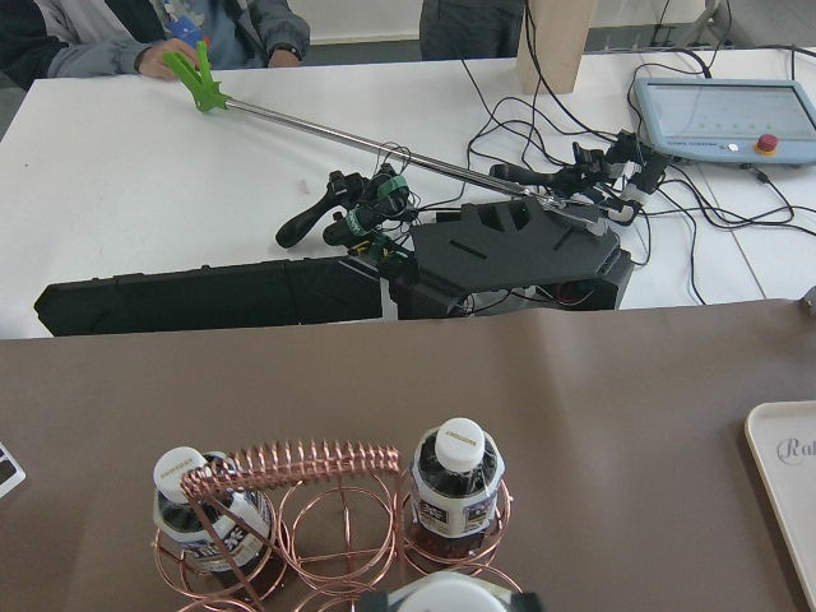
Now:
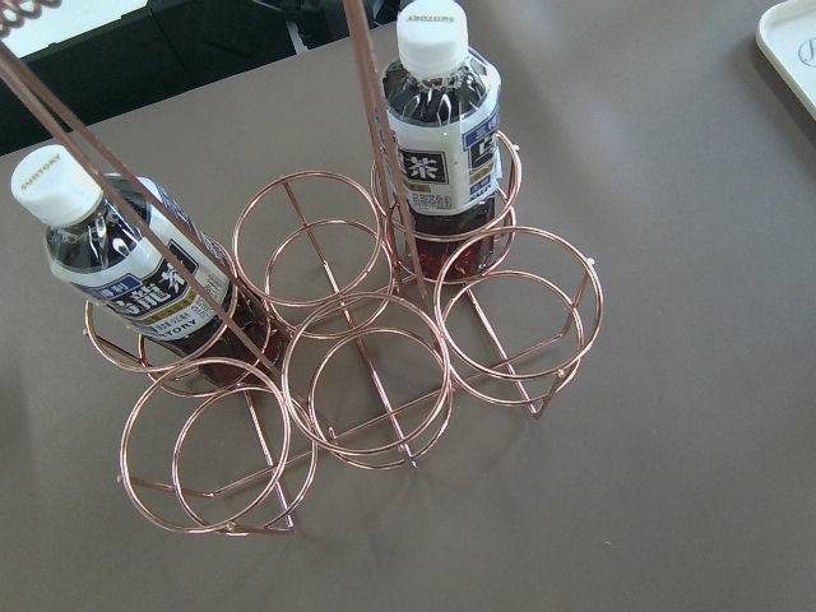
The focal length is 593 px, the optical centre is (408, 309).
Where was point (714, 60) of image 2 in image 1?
[706, 432]
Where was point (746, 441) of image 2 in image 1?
out of view
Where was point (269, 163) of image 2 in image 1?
[331, 406]
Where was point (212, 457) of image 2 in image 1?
out of view
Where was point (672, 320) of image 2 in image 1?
out of view
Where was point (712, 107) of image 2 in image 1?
[694, 474]
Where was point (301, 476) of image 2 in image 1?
out of view
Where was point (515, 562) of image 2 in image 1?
out of view
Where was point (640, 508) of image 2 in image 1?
out of view
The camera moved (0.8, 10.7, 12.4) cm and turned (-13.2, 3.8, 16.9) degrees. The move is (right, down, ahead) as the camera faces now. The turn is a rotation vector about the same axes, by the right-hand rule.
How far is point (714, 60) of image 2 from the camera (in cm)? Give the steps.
In image 1: (706, 432)
Lens distortion: small
With the camera's turn undone = (706, 432) rotated by (13.2, -3.8, -16.9) degrees = (660, 211)
Shift in y = 211 - 60 = 151 px
Pixels from centre = 211 - 309 = -98 px
Depth = (focal length * move down - pixels from centre * move ahead) / shift = (593 * 10.7 - (-98) * 12.4) / 151 = (6345.1 - (-1215.2)) / 151 = 7560.3 / 151 = 50.1 cm
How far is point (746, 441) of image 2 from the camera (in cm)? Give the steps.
In image 1: out of view, so can't triangulate
Depth ~ 38.3 cm
